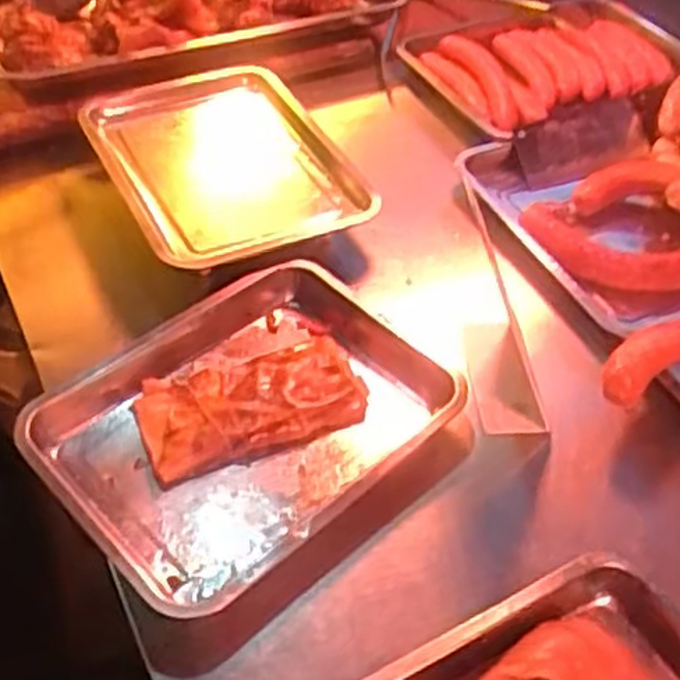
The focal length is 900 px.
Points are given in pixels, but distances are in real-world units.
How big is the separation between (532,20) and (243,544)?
3.514 ft

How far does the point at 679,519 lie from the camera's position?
2.684 ft

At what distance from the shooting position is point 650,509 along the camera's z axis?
816 millimetres

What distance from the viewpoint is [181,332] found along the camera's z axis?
902 millimetres

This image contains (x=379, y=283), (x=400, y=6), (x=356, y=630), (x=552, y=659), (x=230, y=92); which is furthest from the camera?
(x=400, y=6)

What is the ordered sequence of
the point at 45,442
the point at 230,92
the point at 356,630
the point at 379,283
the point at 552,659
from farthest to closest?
the point at 230,92
the point at 379,283
the point at 45,442
the point at 356,630
the point at 552,659

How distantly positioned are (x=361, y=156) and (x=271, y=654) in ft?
2.630

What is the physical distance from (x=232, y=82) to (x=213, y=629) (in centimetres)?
79.7

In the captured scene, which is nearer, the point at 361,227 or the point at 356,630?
the point at 356,630

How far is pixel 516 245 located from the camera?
1.048 metres

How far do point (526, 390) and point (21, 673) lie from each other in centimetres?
105.7

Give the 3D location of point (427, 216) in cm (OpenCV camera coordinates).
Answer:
(11.5, -16.4, 120.1)

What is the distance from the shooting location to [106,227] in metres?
1.048

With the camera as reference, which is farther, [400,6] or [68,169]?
[400,6]

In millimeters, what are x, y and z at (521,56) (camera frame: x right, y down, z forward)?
(289, -450, 1434)

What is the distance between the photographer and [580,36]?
1.434 meters

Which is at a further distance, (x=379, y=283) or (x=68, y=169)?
(x=68, y=169)

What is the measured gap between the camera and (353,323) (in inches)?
37.79

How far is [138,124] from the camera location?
43.08 inches

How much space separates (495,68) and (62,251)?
29.10 inches

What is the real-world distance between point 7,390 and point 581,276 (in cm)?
68.1

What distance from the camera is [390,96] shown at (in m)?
1.416

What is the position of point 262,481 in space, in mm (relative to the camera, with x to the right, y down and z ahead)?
(-69, 125, 803)
